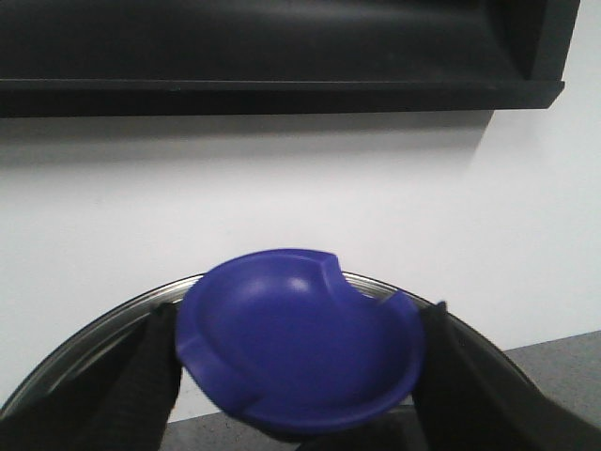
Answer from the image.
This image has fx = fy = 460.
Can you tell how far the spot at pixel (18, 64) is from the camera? 27.0 cm
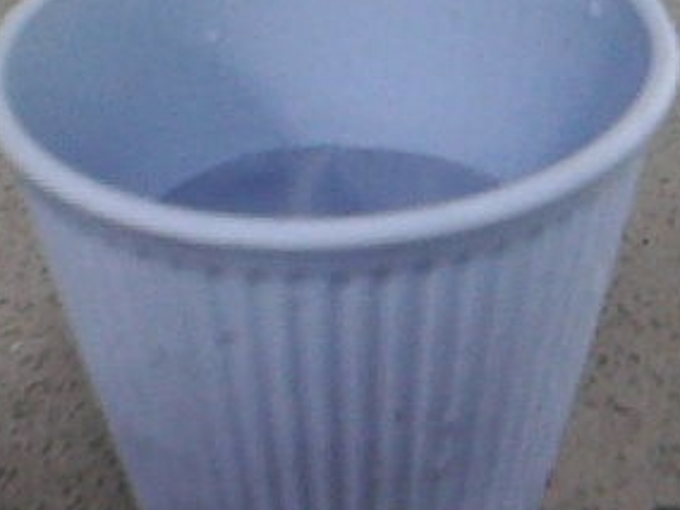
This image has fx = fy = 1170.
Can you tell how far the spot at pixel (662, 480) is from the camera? 22.6 cm
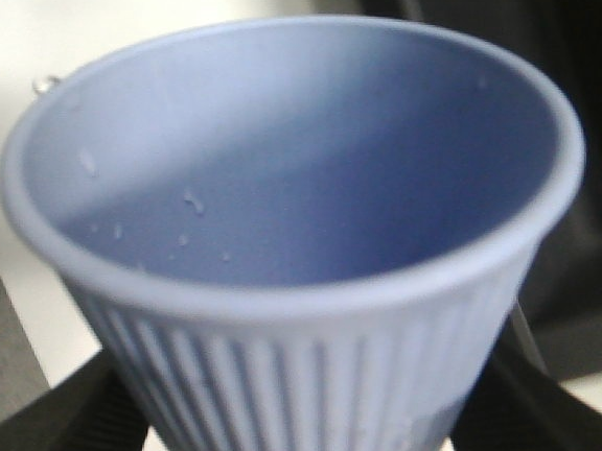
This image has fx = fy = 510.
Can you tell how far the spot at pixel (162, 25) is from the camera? 35.7 cm
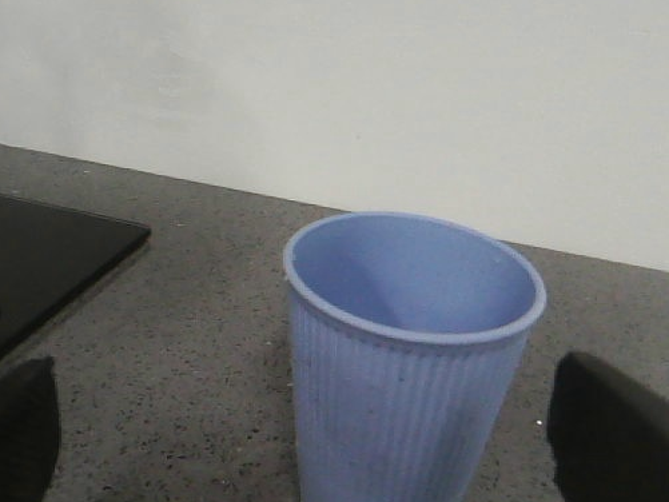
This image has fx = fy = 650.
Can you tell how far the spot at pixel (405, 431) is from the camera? 19.4 cm
